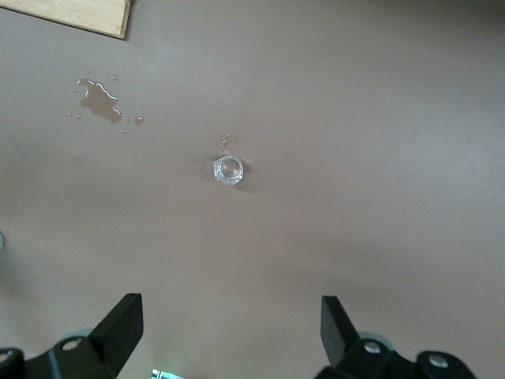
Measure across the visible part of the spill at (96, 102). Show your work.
Actual size: about 4.9 cm
Endpoints: (91, 111), (106, 90)
Size in pixels = sqrt((106 - 91)^2 + (111 - 90)^2) = 26 px
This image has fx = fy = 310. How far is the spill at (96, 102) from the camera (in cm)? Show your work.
Depth = focal length * actual size / size in pixels = 310 * 4.9 / 26 = 58.4 cm
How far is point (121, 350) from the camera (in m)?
0.13
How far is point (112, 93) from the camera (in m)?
0.56
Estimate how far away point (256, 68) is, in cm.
53.7
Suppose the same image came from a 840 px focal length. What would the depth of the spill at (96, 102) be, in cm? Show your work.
Depth = focal length * actual size / size in pixels = 840 * 4.9 / 26 = 158.3 cm
